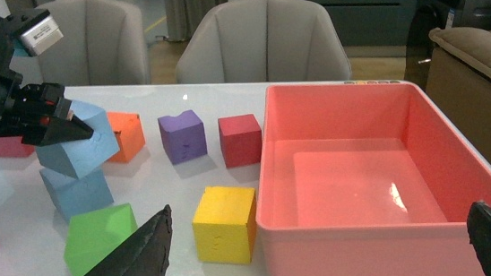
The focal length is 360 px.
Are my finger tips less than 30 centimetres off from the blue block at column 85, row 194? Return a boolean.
False
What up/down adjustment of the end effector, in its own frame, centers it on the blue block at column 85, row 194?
22.7 centimetres down
